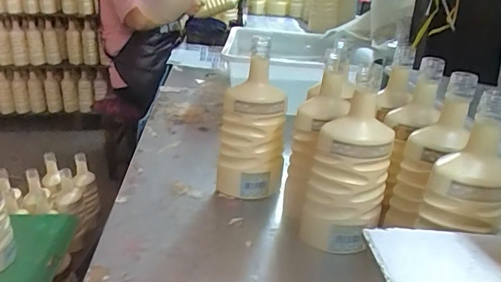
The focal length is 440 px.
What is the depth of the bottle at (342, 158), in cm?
61.2
